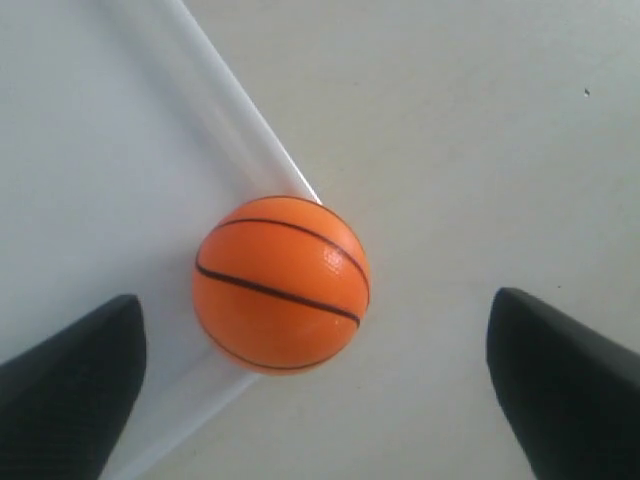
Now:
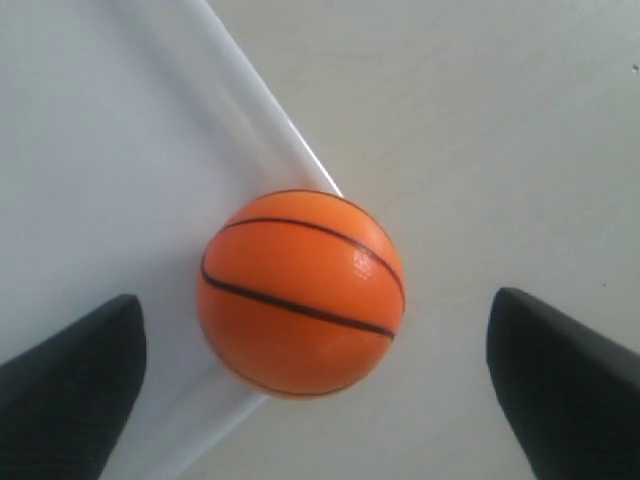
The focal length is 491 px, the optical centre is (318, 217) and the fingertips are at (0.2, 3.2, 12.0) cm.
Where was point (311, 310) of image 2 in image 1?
[291, 296]
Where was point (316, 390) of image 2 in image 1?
[296, 365]
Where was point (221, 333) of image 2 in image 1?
[214, 316]
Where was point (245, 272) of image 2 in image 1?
[235, 264]
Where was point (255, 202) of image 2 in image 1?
[244, 206]
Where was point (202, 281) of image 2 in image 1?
[197, 273]
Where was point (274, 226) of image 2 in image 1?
[260, 225]
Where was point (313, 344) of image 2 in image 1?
[293, 325]
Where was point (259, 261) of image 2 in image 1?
[247, 254]
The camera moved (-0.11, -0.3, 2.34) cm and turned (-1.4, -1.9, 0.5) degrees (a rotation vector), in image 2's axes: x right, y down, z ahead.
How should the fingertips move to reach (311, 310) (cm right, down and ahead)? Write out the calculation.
In image 1: (291, 296)
Lens distortion: small
With the camera's turn undone = (291, 296) rotated by (1.4, 1.9, -0.5) degrees = (308, 284)
Disparity in y = 284 - 310 = -26 px
Pixels from centre = 284 - 217 = 67 px
Depth = (focal length × move down - pixels from centre × move ahead) / disparity = (491 × (-0.3) - 67 × 2.34) / (-26) = (-147.3 - 156.78) / (-26) = -304.08 / (-26) = 11.7 cm
Right of the camera = (x - centre x) × depth / focal length = (311 - 318) × 11.7 / 491 = -0.2 cm
Down from the camera = (y - centre y) × depth / focal length = (310 - 217) × 11.7 / 491 = 2.2 cm
From the fingertips = (right, down, depth) - fingertips = (-0.2, 2.2, 11.7) - (0.2, 3.2, 12.0) = (-0.4, -1.0, -0.3) cm
Between the fingers? maybe
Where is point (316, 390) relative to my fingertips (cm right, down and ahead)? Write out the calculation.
In image 1: (296, 365)
Lens distortion: small
With the camera's turn undone = (296, 365) rotated by (1.4, 1.9, -0.5) degrees = (314, 352)
Disparity in y = 352 - 390 = -38 px
Pixels from centre = 352 - 217 = 135 px
Depth = (focal length × move down - pixels from centre × move ahead) / disparity = (491 × (-0.3) - 135 × 2.34) / (-38) = (-147.3 - 315.9) / (-38) = -463.2 / (-38) = 12.2 cm
Right of the camera = (x - centre x) × depth / focal length = (316 - 318) × 12.2 / 491 = 0.0 cm
Down from the camera = (y - centre y) × depth / focal length = (390 - 217) × 12.2 / 491 = 4.3 cm
From the fingertips = (right, down, depth) - fingertips = (0.0, 4.3, 12.2) - (0.2, 3.2, 12.0) = (-0.2, 1.1, 0.2) cm
Between the fingers? maybe
